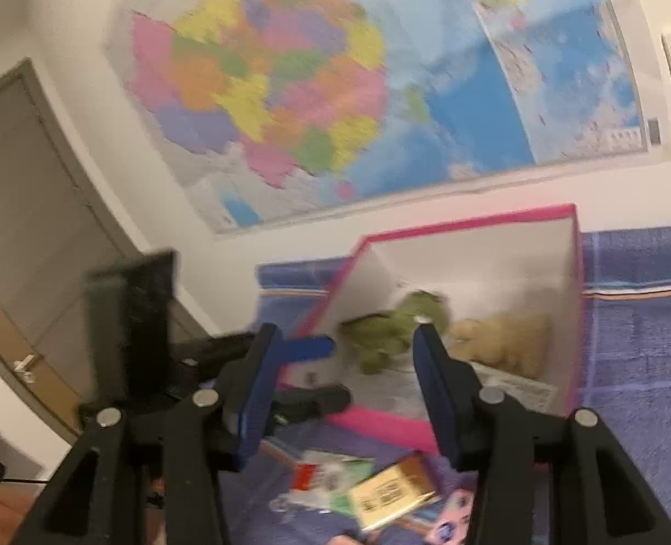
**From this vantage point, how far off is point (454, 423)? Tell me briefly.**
I'd say 7.2 cm.

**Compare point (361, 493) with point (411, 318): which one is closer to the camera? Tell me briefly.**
Point (361, 493), by the look of it.

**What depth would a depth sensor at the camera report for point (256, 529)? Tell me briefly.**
The camera is 29.0 cm from point (256, 529).

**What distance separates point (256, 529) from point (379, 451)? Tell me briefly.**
It comes to 17.4 cm.

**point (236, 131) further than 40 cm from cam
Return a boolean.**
true

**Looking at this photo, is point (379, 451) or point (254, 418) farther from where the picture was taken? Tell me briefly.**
My answer is point (379, 451).

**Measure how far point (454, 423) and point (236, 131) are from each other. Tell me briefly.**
It's about 55.5 cm.

